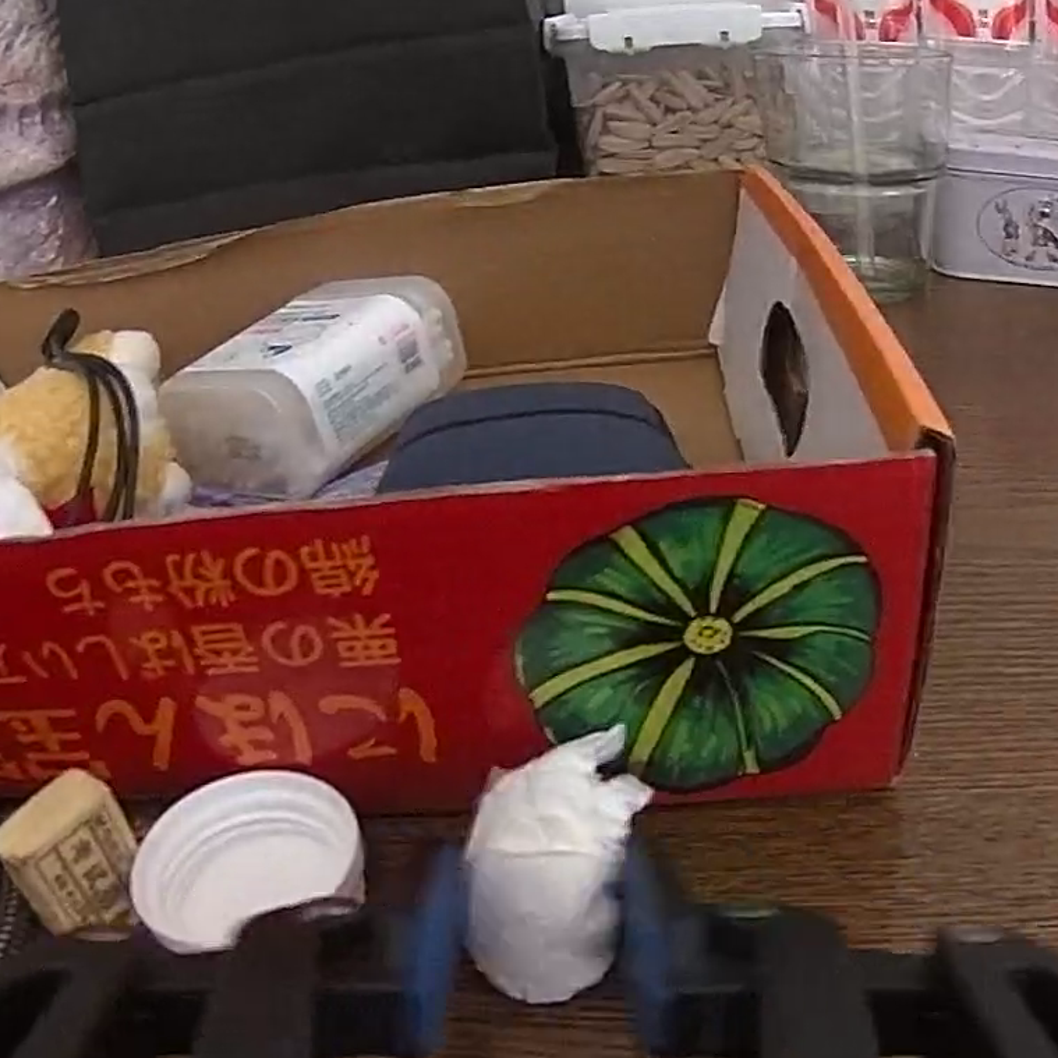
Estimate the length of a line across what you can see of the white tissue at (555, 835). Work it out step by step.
Real size ≈ 4.2 cm
Opposite edges: (516, 998), (579, 739)
Size in pixels = √((579 − 516)² + (998 − 739)²) = 267 px
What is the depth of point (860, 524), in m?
0.151
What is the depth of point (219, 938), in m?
0.157
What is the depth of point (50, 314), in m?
0.370
